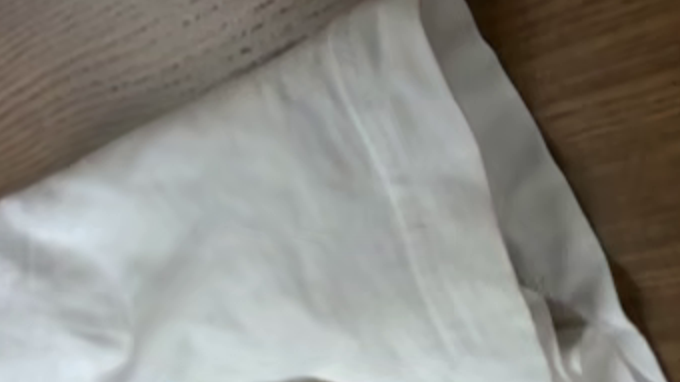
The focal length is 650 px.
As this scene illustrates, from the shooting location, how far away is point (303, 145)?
0.156 m

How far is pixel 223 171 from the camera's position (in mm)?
169

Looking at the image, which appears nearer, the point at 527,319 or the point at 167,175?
the point at 527,319

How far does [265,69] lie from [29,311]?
142 mm

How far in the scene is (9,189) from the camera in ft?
0.829

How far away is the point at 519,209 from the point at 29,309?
17.5 centimetres

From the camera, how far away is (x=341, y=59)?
0.466 ft

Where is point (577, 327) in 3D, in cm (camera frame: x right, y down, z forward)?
(6.5, 3.7, 16.9)

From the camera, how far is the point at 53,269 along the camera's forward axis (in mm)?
224

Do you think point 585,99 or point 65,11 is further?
point 65,11

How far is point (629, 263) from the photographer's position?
156 mm

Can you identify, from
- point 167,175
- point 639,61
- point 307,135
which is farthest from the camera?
point 167,175

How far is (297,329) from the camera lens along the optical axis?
7.20 inches

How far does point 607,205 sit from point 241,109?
92mm

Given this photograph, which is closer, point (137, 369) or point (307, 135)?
point (307, 135)

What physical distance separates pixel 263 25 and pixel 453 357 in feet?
0.326

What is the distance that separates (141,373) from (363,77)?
0.135 meters

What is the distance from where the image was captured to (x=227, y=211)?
174 millimetres

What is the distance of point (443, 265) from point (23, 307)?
161 mm

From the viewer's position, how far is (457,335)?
0.538 feet

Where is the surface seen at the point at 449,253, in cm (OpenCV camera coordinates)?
(2.6, 1.5, 15.3)

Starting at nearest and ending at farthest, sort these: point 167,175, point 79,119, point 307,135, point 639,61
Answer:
point 639,61
point 307,135
point 167,175
point 79,119

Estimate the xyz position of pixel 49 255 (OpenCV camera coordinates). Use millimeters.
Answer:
(-90, 20, 222)
